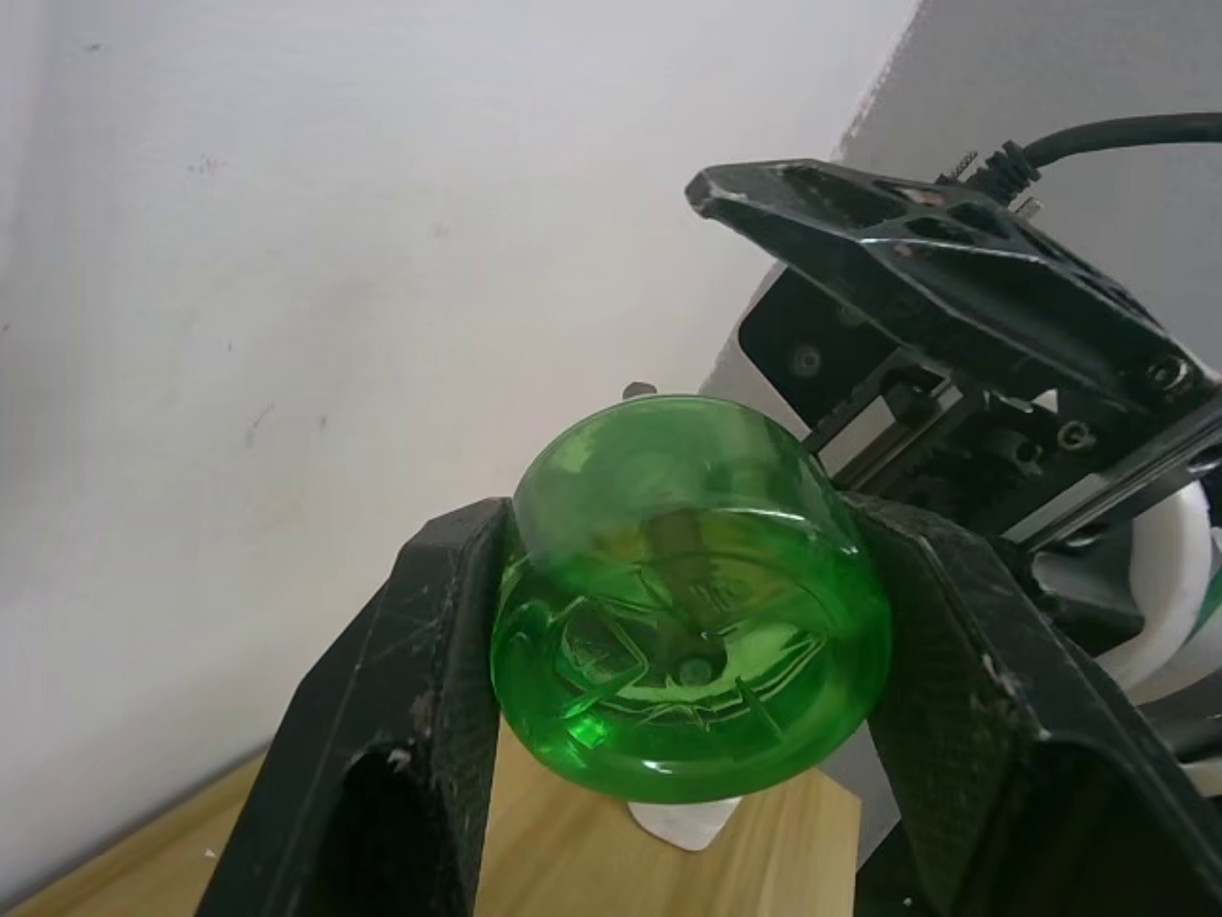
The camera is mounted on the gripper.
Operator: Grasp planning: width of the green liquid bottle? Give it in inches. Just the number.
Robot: 1.6
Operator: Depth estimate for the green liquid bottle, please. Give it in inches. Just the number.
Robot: 3.1
